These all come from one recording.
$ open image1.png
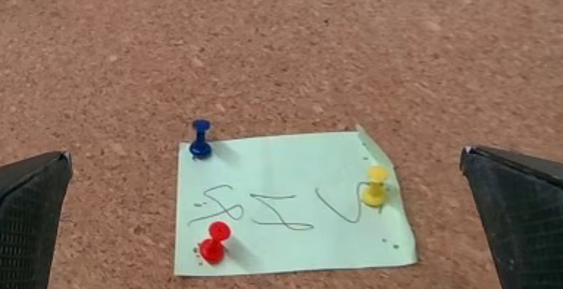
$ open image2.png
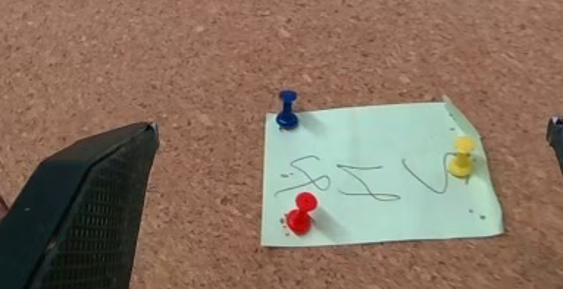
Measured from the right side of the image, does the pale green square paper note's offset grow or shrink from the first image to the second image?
shrink
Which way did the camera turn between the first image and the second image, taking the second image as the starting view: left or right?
right
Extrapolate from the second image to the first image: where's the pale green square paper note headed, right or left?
left
